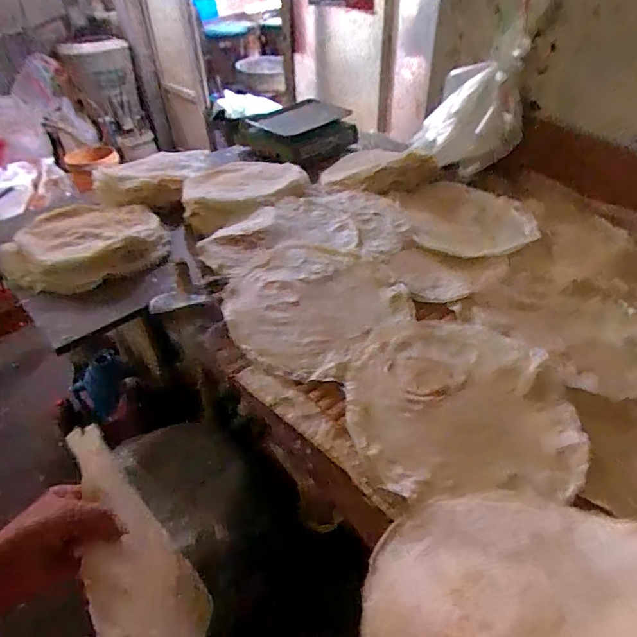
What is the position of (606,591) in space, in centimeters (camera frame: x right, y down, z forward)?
(29.4, 27.9, 44.6)

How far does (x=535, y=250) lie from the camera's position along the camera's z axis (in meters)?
1.037

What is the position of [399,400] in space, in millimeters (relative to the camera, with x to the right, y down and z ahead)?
(126, 127, 681)

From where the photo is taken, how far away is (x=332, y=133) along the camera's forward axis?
1.604m

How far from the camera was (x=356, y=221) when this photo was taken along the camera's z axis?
3.543 ft

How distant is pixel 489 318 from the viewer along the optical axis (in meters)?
0.848

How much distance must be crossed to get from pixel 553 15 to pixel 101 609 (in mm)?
1495

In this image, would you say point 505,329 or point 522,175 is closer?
point 505,329

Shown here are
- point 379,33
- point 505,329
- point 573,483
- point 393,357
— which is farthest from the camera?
point 379,33

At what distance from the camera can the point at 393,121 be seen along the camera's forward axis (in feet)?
5.868

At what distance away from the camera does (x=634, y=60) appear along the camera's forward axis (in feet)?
3.790

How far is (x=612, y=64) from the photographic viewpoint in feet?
3.835

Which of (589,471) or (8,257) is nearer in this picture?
(589,471)

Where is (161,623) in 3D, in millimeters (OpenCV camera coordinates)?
(-135, 262, 376)

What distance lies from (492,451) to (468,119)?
41.43 inches

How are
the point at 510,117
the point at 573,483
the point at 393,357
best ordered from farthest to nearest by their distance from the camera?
the point at 510,117
the point at 393,357
the point at 573,483

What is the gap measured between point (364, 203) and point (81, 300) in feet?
2.468

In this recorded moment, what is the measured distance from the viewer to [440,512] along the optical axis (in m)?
0.562

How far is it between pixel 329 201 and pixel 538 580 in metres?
0.928

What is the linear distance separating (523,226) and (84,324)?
1094 mm

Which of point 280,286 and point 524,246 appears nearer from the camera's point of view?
point 280,286

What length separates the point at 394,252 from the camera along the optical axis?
0.990 metres

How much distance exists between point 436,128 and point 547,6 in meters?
0.414
